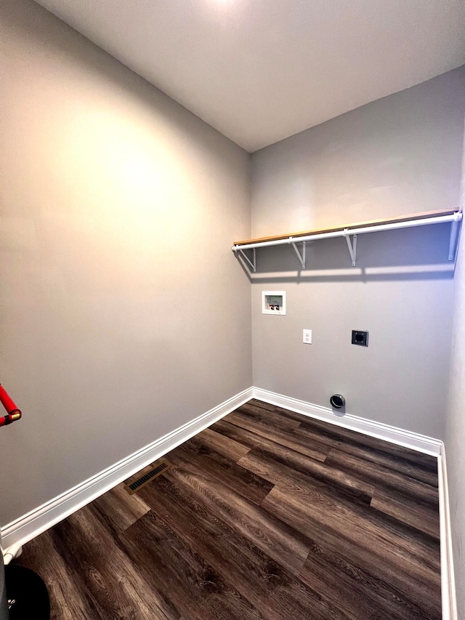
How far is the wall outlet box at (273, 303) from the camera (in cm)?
235.4
